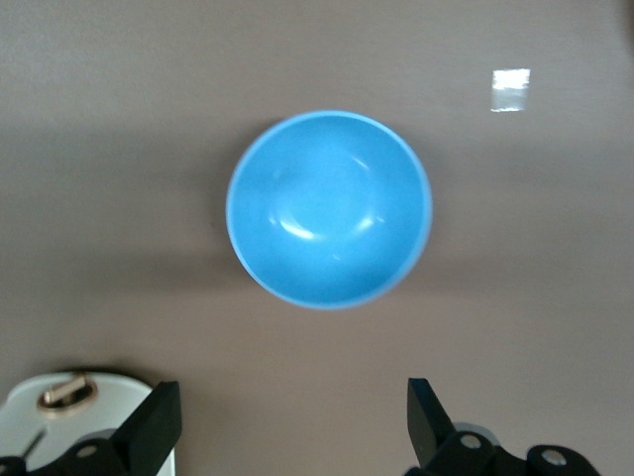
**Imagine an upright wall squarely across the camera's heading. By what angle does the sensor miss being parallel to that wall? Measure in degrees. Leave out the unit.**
72

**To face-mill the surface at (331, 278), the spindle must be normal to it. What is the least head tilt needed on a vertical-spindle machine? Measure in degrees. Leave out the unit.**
57

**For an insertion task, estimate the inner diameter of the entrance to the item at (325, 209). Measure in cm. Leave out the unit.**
12.6

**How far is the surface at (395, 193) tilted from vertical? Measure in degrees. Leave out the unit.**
33

